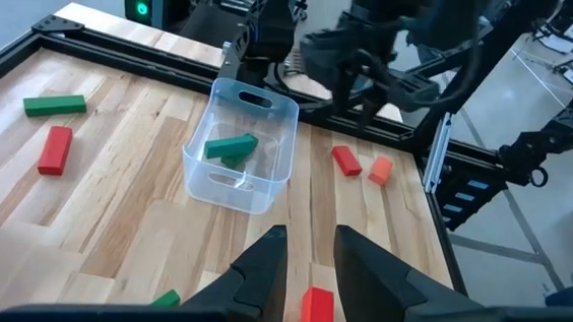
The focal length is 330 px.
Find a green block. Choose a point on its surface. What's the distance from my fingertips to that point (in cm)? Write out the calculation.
Where the fingertips would meet: at (316, 242), depth ~ 11.0 cm
Green block: at (231, 147), depth ~ 49.4 cm
Forward = object depth - fingertip depth = 49.4 - 11.0 = 38.4 cm
Right of the fingertips ~ -9.2 cm
Down from the fingertips ~ -7.5 cm
Straight-line distance = sqrt(forward**2 + right**2 + down**2) = sqrt(38.4**2 + (-9.2)**2 + (-7.5)**2) = 40.2 cm
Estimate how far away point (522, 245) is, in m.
1.973
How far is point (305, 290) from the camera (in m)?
0.407
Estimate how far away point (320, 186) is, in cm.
53.9
